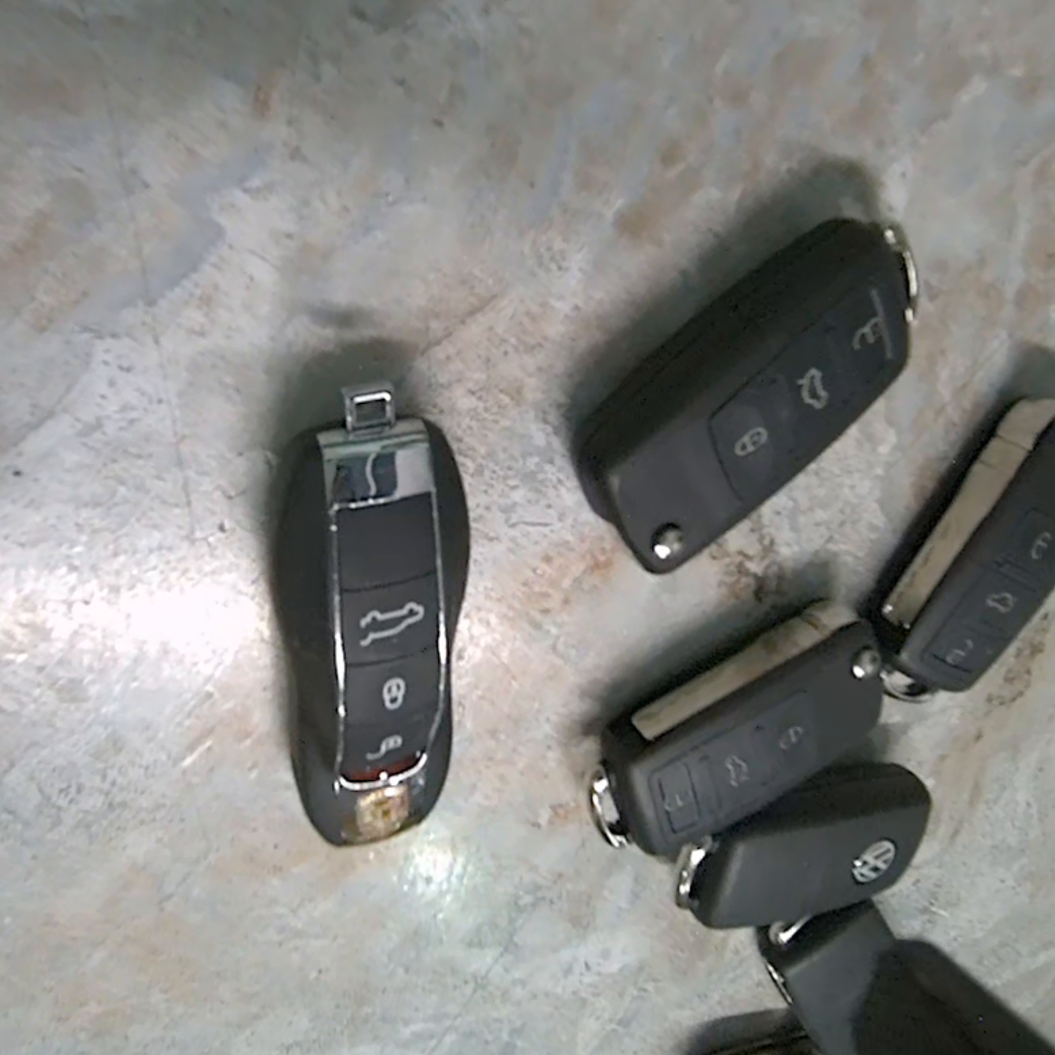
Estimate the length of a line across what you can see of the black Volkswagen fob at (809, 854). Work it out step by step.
Physical size: about 6.3 cm
Endpoints: (696, 916), (927, 791)
Size in the image = sqrt((927 - 696)^2 + (916 - 791)^2) = 263 px
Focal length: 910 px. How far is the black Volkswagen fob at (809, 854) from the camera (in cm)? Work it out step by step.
Distance from the camera = focal length * physical size / size in the image = 910 * 6.3 / 263 = 21.8 cm
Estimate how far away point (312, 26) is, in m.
0.121
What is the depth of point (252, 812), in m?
0.170
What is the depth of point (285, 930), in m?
0.184
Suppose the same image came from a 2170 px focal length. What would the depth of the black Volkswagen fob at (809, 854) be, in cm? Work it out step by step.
Distance from the camera = focal length * physical size / size in the image = 2170 * 6.3 / 263 = 52.0 cm
